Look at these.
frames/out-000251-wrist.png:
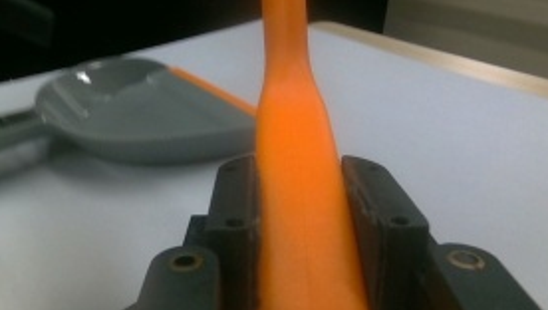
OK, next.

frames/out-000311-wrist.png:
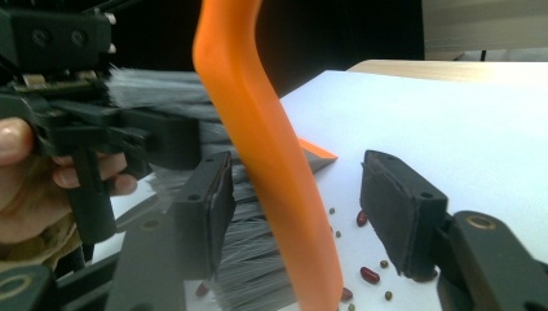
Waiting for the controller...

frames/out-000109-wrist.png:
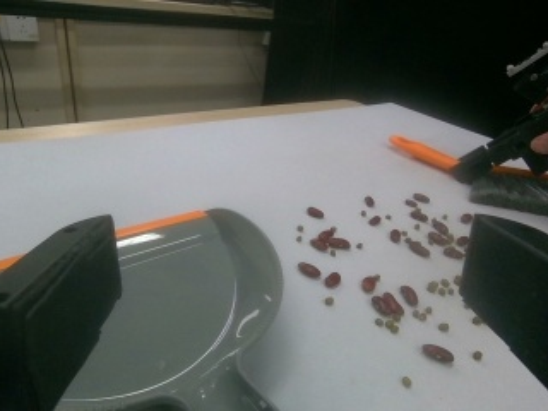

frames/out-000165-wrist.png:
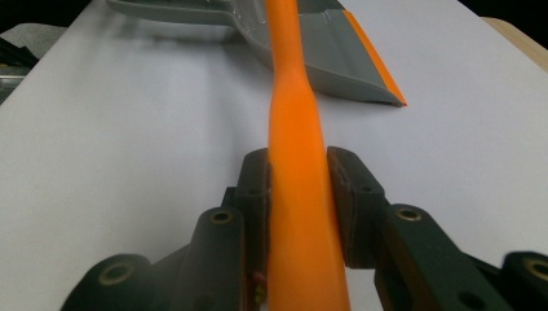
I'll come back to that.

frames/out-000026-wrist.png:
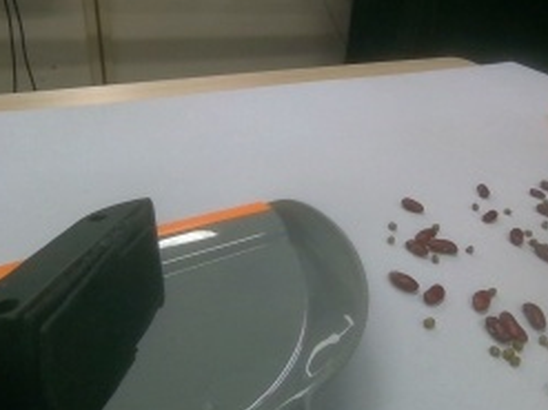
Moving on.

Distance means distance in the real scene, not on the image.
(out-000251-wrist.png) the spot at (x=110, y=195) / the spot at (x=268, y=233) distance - 19.9 cm
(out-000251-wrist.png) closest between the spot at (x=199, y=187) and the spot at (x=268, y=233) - the spot at (x=268, y=233)
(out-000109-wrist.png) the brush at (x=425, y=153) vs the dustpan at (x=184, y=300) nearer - the dustpan
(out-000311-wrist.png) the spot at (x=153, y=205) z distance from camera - 32.1 cm
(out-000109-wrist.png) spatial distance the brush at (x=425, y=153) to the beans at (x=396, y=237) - 20.2 cm
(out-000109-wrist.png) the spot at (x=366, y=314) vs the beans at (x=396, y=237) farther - the beans at (x=396, y=237)
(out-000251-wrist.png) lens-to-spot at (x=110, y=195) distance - 25.8 cm
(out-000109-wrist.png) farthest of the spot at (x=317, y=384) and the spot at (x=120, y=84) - the spot at (x=120, y=84)
